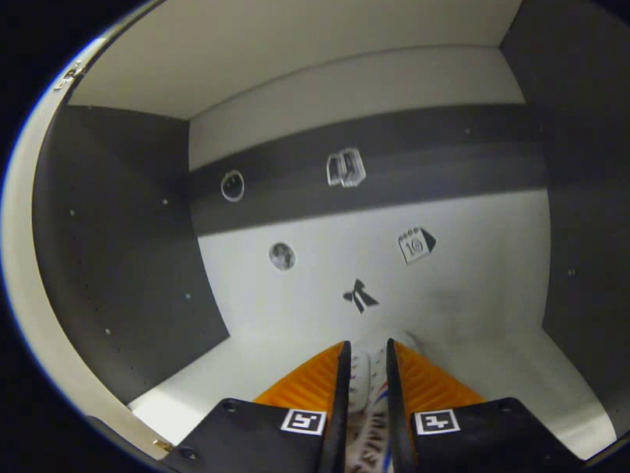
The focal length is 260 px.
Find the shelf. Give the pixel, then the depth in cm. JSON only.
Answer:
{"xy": [540, 390], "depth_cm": 11.4}

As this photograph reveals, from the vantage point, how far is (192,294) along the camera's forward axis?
350 mm

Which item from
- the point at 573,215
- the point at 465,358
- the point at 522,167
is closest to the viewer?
the point at 573,215

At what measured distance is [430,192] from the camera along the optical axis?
23.5 cm

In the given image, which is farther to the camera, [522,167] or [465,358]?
[465,358]

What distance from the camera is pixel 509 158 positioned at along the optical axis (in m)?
0.192

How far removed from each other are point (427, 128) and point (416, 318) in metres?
0.252

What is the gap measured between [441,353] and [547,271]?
0.178m

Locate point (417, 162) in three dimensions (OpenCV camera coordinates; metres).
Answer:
(0.105, -0.091, 0.235)

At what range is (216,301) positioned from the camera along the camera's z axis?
0.388m

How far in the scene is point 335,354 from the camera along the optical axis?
12.3 cm

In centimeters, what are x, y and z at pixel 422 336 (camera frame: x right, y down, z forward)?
(13.0, 14.5, 26.5)

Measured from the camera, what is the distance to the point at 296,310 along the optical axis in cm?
32.6

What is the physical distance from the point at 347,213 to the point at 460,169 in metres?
0.137

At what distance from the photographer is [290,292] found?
32.3 centimetres

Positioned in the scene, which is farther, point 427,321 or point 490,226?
point 427,321

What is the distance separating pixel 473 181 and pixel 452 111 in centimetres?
9.5

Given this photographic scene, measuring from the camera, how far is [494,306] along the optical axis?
0.738 ft
